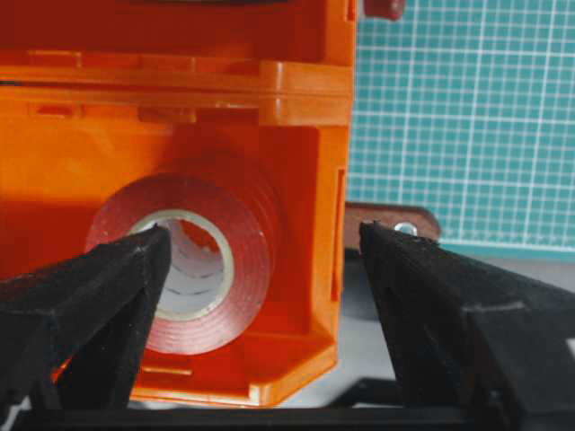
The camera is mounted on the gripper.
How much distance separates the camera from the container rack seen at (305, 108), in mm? 185 mm
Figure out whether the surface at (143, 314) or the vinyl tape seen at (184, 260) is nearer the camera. The surface at (143, 314)
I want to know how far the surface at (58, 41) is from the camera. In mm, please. 245 mm
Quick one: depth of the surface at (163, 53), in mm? 243 mm
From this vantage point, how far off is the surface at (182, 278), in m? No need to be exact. 0.21 m
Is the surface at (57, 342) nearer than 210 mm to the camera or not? Yes
